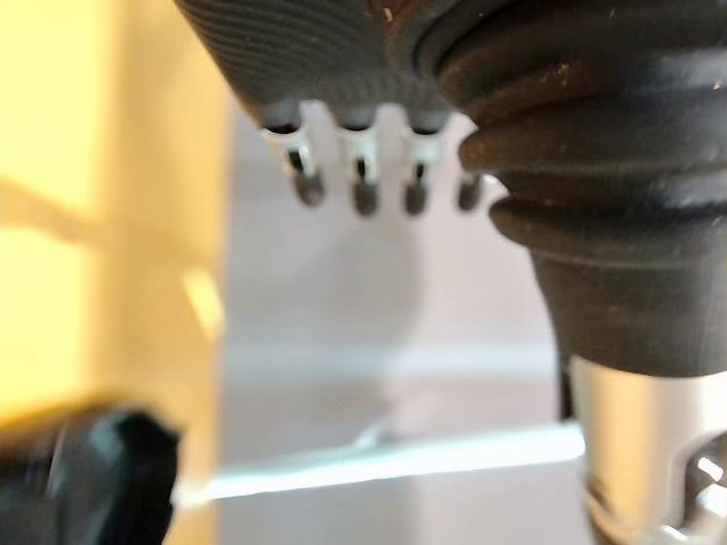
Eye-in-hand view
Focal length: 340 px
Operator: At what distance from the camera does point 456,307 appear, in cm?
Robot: Looks like 66.3 centimeters.
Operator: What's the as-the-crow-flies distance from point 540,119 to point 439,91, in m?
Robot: That's roughly 0.024 meters.
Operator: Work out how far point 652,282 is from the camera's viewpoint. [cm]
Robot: Maybe 8.3 centimeters.
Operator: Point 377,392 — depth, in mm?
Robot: 637 millimeters.
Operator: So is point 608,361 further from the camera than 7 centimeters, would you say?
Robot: Yes
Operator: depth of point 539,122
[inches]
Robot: Approximately 2.4 inches.
